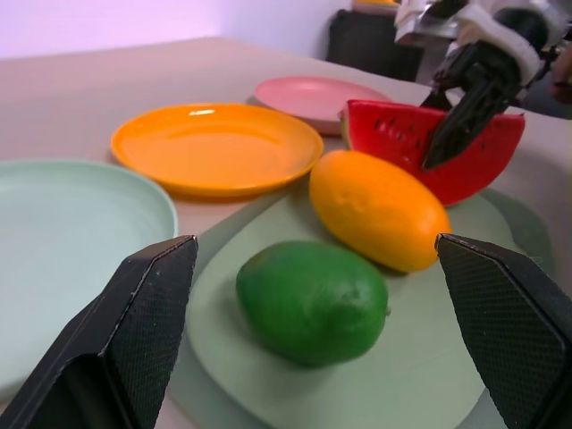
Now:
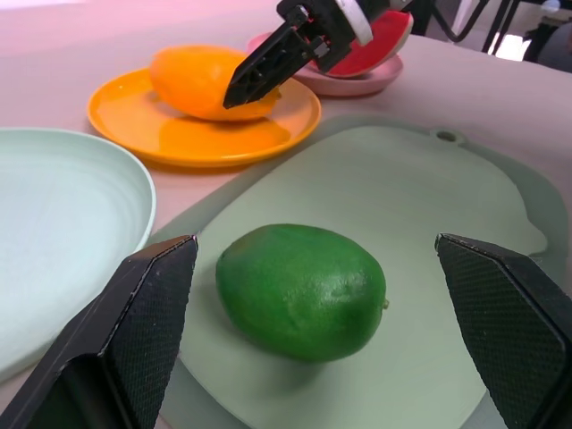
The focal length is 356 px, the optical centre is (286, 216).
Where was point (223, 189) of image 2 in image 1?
[236, 216]
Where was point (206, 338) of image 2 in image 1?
[225, 344]
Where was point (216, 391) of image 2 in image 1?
[236, 390]
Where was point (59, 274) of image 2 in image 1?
[89, 287]
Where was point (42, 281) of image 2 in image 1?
[74, 293]
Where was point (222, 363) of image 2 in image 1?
[241, 366]
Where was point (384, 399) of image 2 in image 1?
[389, 400]
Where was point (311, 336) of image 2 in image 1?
[323, 335]
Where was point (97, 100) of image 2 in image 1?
[121, 136]
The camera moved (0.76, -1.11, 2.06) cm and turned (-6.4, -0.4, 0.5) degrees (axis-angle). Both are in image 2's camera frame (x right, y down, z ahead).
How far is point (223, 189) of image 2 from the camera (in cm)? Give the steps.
Same point in image 1: (236, 216)
Lens distortion: small
Corrected for the turn = (236, 216) rotated by (6.4, 0.4, -0.5) degrees = (238, 177)
Shift in x = 238 - 223 = 15 px
Pixels from centre = 238 - 286 = -48 px
Depth = (focal length · move right - pixels from centre · move ahead) / shift = (356 · 0.76 - (-48) · 2.06) / 15 = (270.56 - (-98.88)) / 15 = 369.44 / 15 = 24.6 cm
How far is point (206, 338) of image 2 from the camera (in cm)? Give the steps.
Same point in image 1: (225, 344)
Lens distortion: small
Corrected for the turn = (225, 344) rotated by (6.4, 0.4, -0.5) degrees = (230, 301)
Shift in y = 301 - 338 = -37 px
Pixels from centre = 301 - 216 = 85 px
Depth = (focal length · move down - pixels from centre · move ahead) / shift = (356 · (-1.11) - 85 · 2.06) / (-37) = (-395.16 - 175.1) / (-37) = -570.26 / (-37) = 15.4 cm
